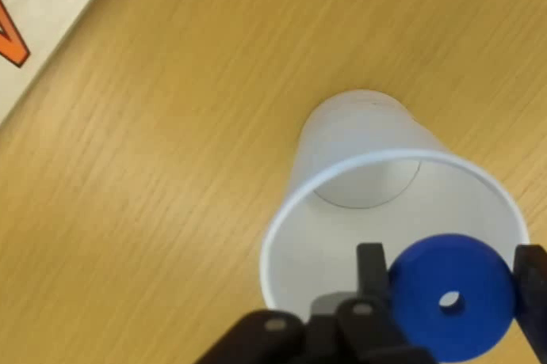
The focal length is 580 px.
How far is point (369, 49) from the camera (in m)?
0.263
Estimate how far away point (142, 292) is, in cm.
31.4
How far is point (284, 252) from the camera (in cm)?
19.7
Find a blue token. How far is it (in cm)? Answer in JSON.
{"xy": [447, 265], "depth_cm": 16.2}
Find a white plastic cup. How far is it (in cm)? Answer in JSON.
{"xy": [356, 123], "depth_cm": 21.1}
